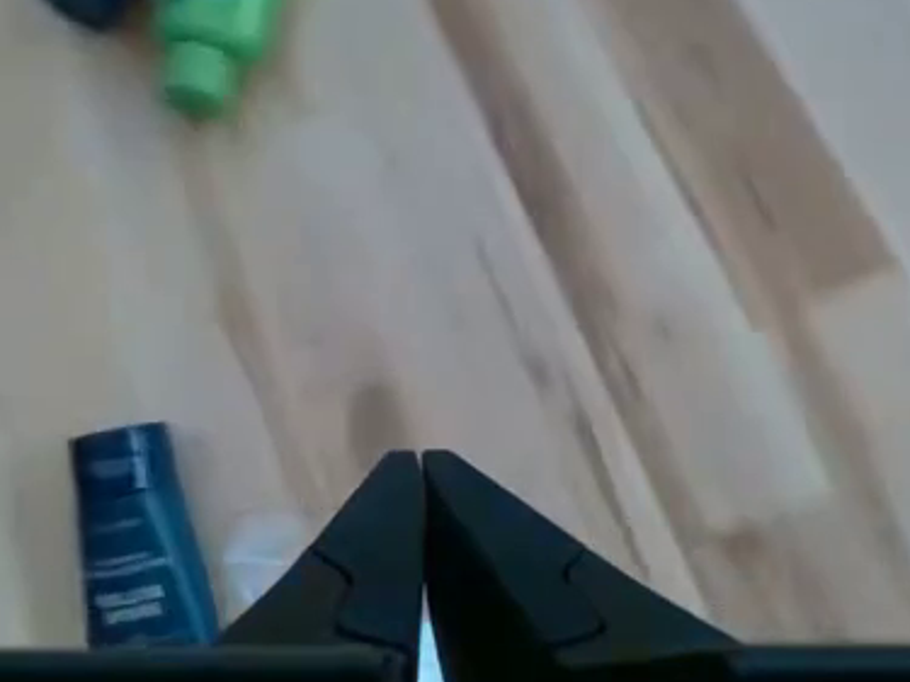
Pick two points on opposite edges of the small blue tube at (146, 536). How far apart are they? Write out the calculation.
Real size ≈ 2.9 cm
Edges: (84, 543), (192, 532)
Size in the image = √((192 - 84)² + (543 - 532)²) = 109 px
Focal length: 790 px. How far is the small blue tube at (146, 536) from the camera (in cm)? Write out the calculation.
Depth = focal length · real size / size in the image = 790 · 2.9 / 109 = 21.0 cm
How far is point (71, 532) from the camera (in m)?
0.24
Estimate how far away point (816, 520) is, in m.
0.21
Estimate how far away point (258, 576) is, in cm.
22.7
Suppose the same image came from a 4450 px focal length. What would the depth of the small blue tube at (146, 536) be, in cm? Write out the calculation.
Depth = focal length · real size / size in the image = 4450 · 2.9 / 109 = 118.4 cm
